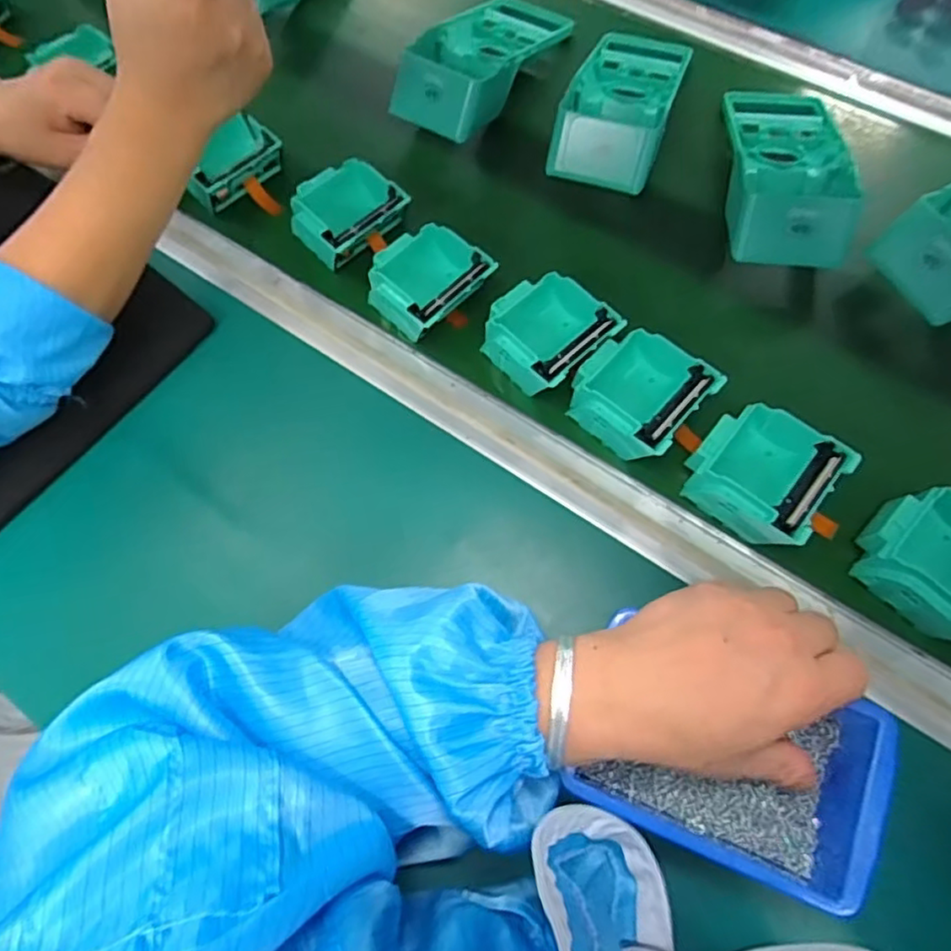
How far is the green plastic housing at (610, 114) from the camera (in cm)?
53.0
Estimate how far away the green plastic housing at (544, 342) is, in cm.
45.4
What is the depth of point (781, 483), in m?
0.388
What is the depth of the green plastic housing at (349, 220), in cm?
50.4
